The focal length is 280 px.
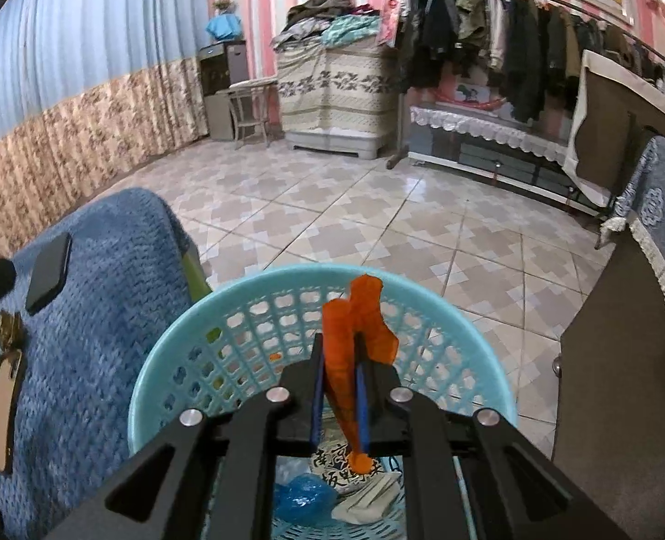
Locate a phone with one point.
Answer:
(49,272)

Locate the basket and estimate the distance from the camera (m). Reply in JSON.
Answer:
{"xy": [161, 374], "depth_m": 0.168}

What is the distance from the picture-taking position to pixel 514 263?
0.992 metres

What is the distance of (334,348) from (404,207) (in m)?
1.312

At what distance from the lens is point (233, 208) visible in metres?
1.374

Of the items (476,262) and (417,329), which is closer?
(417,329)

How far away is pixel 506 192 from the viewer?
1483mm

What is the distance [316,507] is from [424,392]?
0.163 meters

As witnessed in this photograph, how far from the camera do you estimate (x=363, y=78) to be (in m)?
1.453

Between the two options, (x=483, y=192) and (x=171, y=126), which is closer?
(x=483, y=192)

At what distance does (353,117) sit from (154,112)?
6.330 feet

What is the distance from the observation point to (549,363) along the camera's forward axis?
2.115 feet

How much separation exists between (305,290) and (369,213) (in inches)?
42.70

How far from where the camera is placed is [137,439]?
0.120 meters

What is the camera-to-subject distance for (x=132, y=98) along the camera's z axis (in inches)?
67.90

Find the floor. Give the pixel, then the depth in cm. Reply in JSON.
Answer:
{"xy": [337, 222], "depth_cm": 123.2}

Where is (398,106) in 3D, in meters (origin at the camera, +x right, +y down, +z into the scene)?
(0.457, -1.133, 1.701)

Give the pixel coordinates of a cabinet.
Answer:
(613, 378)

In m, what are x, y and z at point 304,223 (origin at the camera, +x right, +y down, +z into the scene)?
(-0.121, -0.203, 1.231)

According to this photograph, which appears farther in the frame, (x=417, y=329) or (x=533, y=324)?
(x=533, y=324)

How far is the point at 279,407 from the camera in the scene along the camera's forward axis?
0.230 feet
